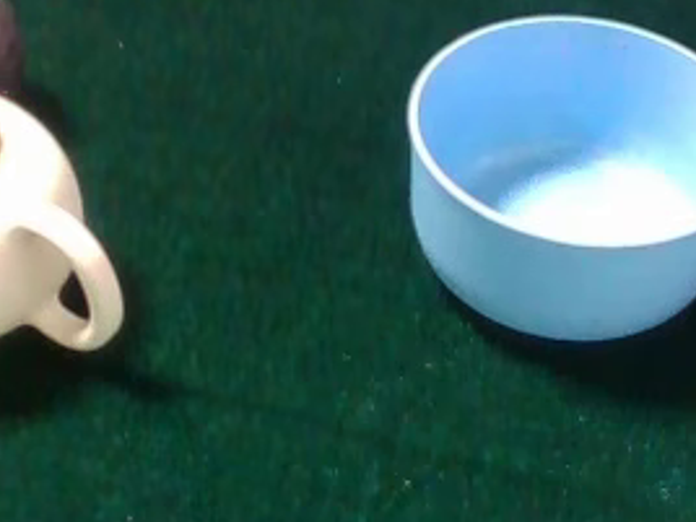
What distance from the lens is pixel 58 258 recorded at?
0.477 meters

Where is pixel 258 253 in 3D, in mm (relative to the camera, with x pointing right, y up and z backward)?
(-30, 3, -533)

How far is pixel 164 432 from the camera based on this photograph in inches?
18.74

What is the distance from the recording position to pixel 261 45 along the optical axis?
617 mm

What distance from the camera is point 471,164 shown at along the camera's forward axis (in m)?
0.553

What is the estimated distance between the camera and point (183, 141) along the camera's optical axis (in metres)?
0.574

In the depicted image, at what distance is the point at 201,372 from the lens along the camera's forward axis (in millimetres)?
494

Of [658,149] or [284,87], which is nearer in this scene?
[658,149]

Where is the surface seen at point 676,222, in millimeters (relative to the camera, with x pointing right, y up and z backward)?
(115, 14, -545)

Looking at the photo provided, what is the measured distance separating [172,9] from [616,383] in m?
0.248

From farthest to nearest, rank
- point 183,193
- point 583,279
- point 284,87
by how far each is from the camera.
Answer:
point 284,87, point 183,193, point 583,279

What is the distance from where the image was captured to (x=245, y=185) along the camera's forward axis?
1.830 ft

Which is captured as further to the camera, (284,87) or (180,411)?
(284,87)

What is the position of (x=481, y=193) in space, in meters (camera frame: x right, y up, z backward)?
(0.047, 0.024, -0.555)

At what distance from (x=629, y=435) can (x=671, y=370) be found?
33 millimetres

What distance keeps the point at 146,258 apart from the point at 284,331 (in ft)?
0.186

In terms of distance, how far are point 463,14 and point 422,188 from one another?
162 mm

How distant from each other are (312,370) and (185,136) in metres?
0.122

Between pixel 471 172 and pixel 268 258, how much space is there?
79 mm

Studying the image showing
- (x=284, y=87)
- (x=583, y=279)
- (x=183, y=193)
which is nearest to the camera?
(x=583, y=279)

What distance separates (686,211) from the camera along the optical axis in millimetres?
543

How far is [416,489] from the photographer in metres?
0.462
